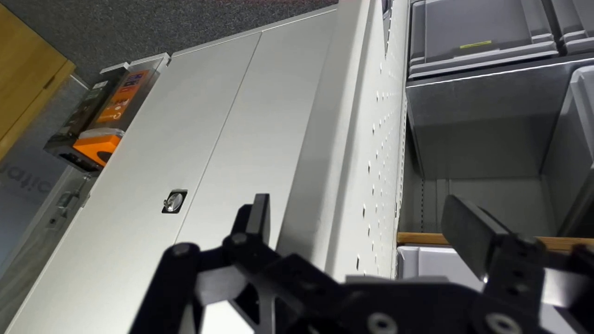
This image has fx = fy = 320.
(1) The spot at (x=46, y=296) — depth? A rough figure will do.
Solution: That's 1.19 meters.
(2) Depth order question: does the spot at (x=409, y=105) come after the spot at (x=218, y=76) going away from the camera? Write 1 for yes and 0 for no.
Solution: 0
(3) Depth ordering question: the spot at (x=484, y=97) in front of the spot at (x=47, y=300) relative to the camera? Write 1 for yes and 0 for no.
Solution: 1
